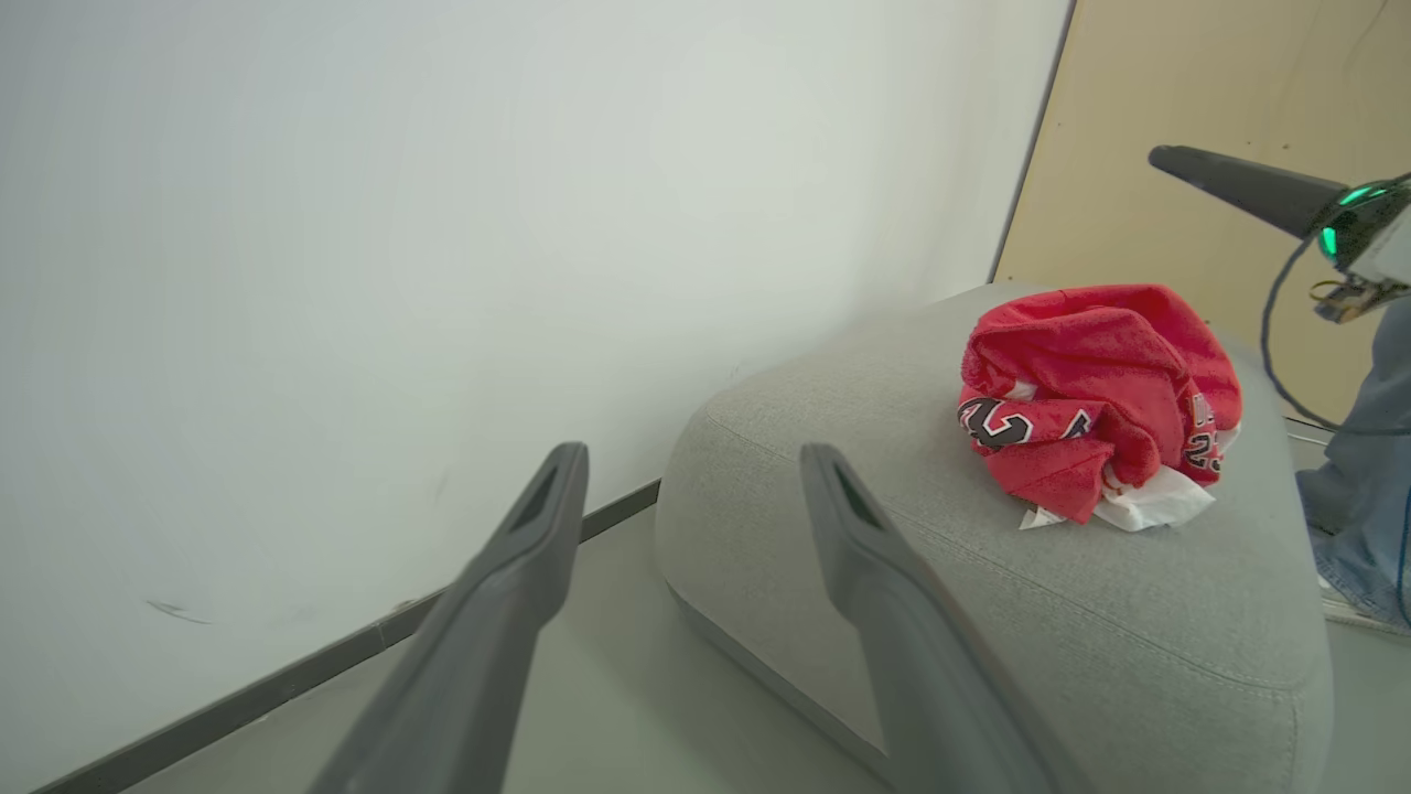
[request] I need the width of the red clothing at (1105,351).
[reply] About 19.2 cm
